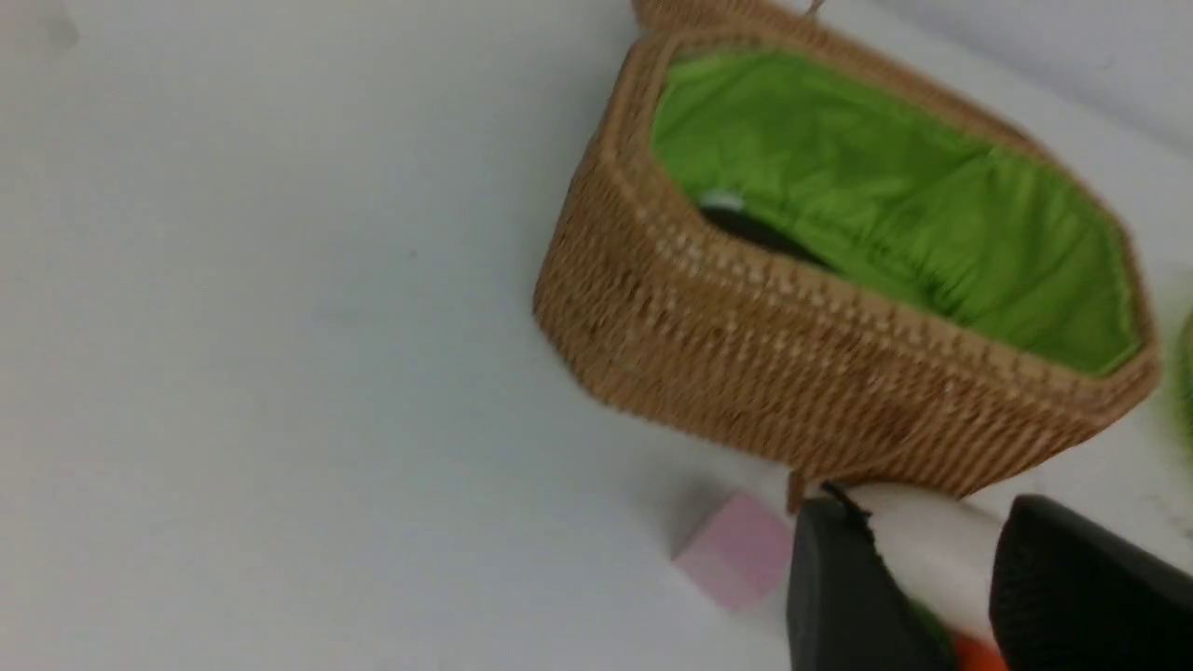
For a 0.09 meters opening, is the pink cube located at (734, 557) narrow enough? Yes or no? Yes.
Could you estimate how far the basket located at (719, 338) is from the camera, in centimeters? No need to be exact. Looks like 34 centimeters.
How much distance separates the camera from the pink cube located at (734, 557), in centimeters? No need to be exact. 35 centimeters, roughly.
